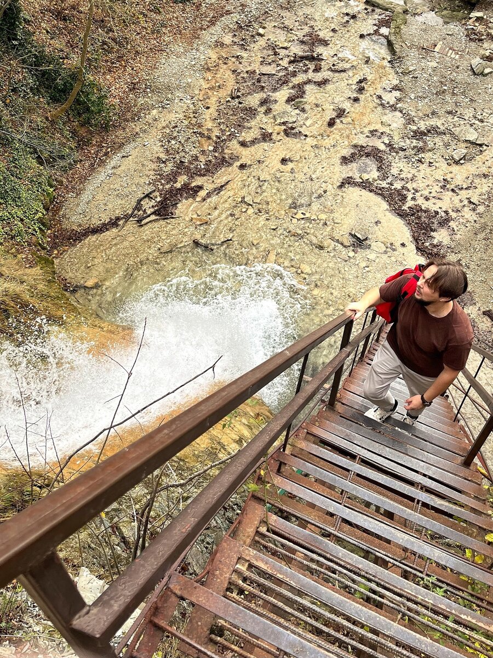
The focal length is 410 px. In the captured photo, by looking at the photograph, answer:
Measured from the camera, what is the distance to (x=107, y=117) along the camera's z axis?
1158cm

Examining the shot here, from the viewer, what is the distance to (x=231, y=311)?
328 inches

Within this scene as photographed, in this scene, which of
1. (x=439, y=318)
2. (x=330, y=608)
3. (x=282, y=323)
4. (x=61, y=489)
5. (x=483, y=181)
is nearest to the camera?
(x=61, y=489)

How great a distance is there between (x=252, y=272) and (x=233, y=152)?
4152mm

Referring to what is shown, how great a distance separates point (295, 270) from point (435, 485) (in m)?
6.35

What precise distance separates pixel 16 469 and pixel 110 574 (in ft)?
6.72

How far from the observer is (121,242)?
9289 millimetres

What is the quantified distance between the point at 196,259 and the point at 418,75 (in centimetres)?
930

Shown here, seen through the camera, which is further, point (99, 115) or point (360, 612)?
point (99, 115)

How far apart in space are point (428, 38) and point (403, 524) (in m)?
15.8

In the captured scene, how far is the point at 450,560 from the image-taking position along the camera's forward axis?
236 cm

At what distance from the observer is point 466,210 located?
952 cm

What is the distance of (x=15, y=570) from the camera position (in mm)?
646

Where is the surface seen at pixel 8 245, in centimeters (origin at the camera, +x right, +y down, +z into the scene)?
(-480, -168, 823)

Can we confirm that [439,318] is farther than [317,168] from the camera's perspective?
No

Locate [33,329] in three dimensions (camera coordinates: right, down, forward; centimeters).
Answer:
(-374, 1, 715)

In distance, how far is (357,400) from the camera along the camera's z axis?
413 centimetres

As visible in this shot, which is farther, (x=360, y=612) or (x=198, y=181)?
(x=198, y=181)

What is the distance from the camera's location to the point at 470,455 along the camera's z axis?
10.9ft

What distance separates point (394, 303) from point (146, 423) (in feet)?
14.0

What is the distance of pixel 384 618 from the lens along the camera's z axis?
1915 millimetres

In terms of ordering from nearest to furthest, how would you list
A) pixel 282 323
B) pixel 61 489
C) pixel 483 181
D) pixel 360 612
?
pixel 61 489 < pixel 360 612 < pixel 282 323 < pixel 483 181

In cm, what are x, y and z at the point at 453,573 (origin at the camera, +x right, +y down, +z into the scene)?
(129, 152, 254)
